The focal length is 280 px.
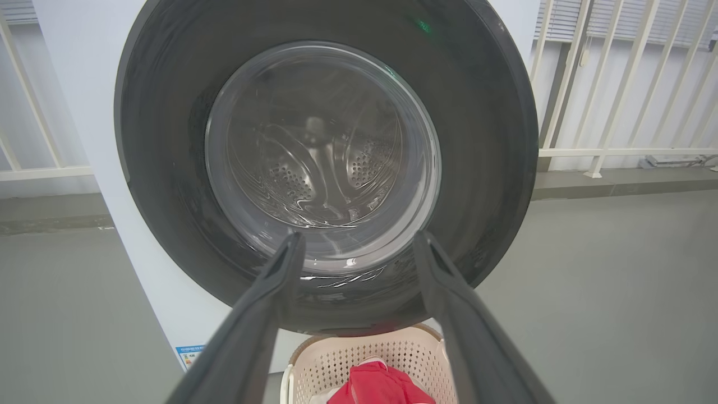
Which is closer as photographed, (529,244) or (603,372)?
(603,372)

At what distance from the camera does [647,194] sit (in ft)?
4.78

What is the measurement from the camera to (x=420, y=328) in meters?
0.54

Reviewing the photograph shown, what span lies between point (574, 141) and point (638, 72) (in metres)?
0.41

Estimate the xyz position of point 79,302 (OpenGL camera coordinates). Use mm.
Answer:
(-754, -232, -705)

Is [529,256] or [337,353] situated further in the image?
[529,256]

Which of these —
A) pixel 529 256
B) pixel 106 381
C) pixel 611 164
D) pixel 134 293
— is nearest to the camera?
pixel 106 381

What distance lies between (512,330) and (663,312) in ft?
1.93

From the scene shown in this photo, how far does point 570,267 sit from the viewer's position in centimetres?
103.0

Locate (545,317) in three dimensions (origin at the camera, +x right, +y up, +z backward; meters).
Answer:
(0.552, -0.301, -0.799)

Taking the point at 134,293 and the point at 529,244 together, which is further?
the point at 529,244

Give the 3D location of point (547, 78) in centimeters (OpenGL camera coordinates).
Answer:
(93.2, 68.2, -132.6)

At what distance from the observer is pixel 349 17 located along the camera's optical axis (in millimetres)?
293

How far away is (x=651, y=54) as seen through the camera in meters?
1.22

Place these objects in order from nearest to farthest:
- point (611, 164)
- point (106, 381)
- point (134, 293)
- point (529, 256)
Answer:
point (106, 381) < point (134, 293) < point (529, 256) < point (611, 164)

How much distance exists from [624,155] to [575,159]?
0.846 ft

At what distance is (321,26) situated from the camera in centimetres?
29.7

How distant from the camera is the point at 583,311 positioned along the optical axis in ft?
2.73

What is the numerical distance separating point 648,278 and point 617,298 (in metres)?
0.24

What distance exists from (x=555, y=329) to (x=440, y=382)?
460 mm

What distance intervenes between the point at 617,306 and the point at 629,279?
21.7cm

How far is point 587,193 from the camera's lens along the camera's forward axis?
1.45 m

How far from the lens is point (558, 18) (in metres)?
1.16
